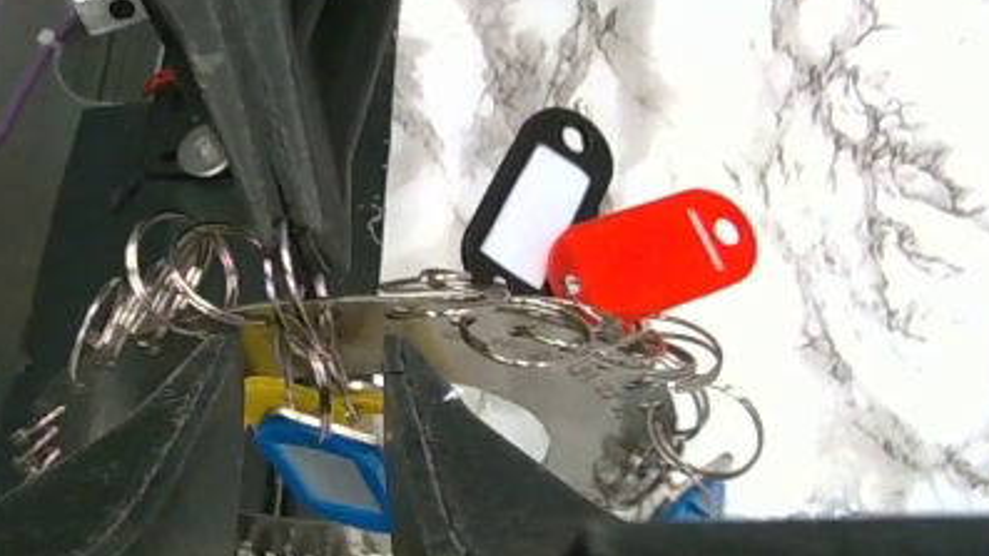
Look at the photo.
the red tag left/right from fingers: 5.9 cm right
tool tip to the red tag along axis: 3.1 cm
